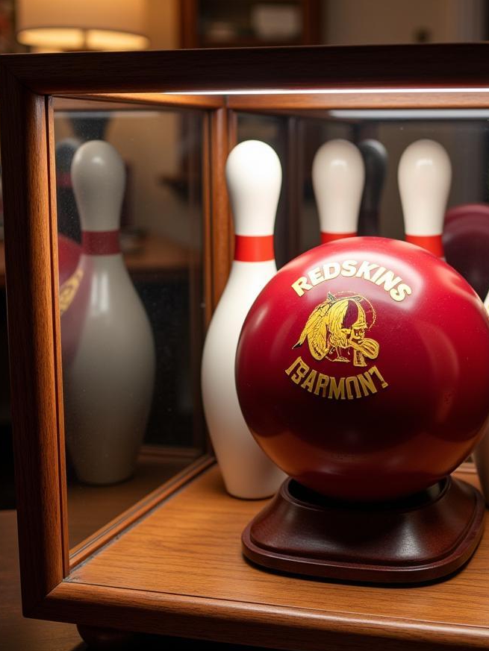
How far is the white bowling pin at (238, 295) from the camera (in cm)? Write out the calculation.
Edge pixels: (241, 143), (243, 498)
Physical size ≈ 32.1 cm
Apparent size = √((243 - 241)² + (498 - 143)²) = 355 px
Focal length ≈ 940 px
Depth = focal length · physical size / apparent size = 940 · 32.1 / 355 = 85.0 cm
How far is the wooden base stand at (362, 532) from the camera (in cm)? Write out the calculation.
Edge pixels: (242, 535), (482, 530)
Physical size ≈ 18.0 cm
Apparent size = √((482 - 242)² + (535 - 530)²) = 240 px
Depth = focal length · physical size / apparent size = 940 · 18.0 / 240 = 70.5 cm
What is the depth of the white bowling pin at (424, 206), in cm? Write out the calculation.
Edge pixels: (424, 139), (424, 248)
Physical size ≈ 9.8 cm
Apparent size = 248 - 139 = 109 px
Depth = focal length · physical size / apparent size = 940 · 9.8 / 109 = 84.5 cm
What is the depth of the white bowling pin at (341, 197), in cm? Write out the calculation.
Edge pixels: (337, 139), (337, 239)
Physical size ≈ 9.3 cm
Apparent size = 239 - 139 = 100 px
Depth = focal length · physical size / apparent size = 940 · 9.3 / 100 = 87.4 cm
